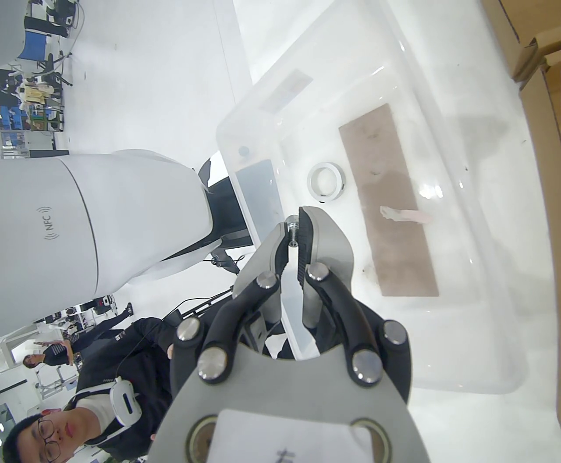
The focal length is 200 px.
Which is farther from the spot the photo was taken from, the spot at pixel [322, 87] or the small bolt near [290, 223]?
My answer is the spot at pixel [322, 87].
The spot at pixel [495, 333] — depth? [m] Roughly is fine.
I'd estimate 0.20m.
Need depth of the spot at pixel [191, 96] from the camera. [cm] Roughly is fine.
About 140cm from the camera.
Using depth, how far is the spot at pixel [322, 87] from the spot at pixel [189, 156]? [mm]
About 1556mm apart.
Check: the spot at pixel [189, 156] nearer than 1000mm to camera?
no
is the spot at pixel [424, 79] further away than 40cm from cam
no
